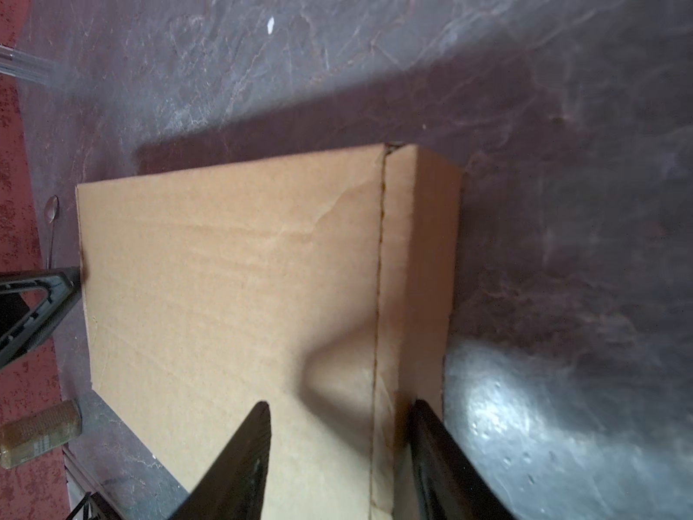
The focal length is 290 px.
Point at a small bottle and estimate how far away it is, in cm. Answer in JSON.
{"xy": [30, 433], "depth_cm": 43.8}
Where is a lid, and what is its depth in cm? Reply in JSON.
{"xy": [217, 293], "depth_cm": 12.7}
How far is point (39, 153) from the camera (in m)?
0.495
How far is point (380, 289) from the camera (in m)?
0.082
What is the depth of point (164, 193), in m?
0.150
